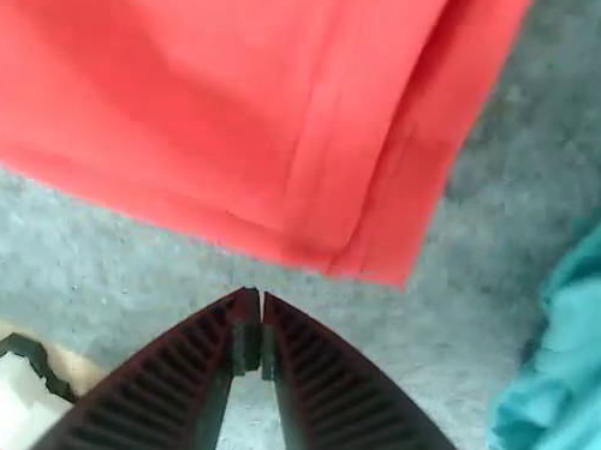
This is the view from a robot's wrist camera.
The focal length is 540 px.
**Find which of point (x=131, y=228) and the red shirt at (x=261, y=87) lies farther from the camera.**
Point (x=131, y=228)

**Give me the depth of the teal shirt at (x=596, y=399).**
14.0 cm

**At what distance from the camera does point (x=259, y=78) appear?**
13.8 cm

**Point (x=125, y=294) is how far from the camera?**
20.7 cm

